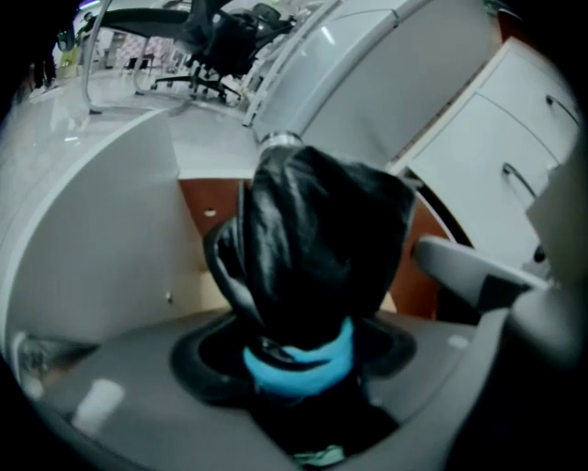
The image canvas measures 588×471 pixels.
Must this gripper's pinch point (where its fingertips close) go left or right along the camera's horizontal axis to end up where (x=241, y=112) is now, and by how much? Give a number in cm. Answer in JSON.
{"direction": "left", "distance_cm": 46.4}

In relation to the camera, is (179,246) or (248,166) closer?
(179,246)

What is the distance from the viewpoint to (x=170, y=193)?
0.264ft

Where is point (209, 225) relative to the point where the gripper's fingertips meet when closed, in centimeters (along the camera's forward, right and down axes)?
(3.4, -10.5, -6.4)

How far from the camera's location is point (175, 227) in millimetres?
91

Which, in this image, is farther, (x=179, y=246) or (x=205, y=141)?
(x=205, y=141)

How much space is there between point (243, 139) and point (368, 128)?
0.535m

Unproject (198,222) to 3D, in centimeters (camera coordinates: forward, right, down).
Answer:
(13.5, -10.5, -1.4)

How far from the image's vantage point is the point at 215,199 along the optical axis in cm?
11.8

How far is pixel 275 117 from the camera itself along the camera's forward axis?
0.413 meters

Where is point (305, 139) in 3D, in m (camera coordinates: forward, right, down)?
(0.383, 0.033, -0.299)

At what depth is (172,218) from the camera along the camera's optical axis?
0.085 metres

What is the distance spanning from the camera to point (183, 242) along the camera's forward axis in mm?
104

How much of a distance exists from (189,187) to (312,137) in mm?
417

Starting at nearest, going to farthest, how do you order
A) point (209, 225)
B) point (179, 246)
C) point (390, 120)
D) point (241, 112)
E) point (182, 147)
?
point (179, 246) < point (209, 225) < point (182, 147) < point (390, 120) < point (241, 112)

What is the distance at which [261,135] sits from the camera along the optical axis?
0.500 m

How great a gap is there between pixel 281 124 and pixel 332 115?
158 mm

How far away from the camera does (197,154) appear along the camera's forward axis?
12.52 inches

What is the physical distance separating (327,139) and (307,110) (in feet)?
0.411

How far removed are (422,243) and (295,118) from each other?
0.416 meters

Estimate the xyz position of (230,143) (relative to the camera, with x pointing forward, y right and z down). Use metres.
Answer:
(0.456, -0.253, -0.356)

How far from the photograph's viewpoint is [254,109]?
61.3cm

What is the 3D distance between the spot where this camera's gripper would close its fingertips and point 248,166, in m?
0.449

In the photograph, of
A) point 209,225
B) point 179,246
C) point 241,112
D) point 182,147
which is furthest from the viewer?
point 241,112

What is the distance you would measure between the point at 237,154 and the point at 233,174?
437 millimetres

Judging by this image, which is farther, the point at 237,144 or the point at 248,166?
the point at 237,144
